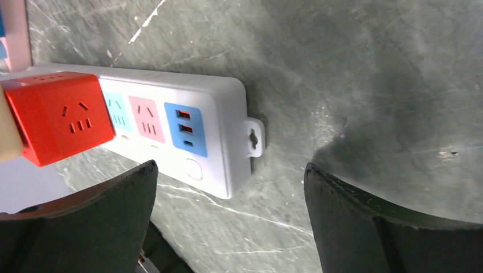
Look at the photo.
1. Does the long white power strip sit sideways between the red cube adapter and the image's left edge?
no
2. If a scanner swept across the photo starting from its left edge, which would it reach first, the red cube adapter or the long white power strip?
the red cube adapter
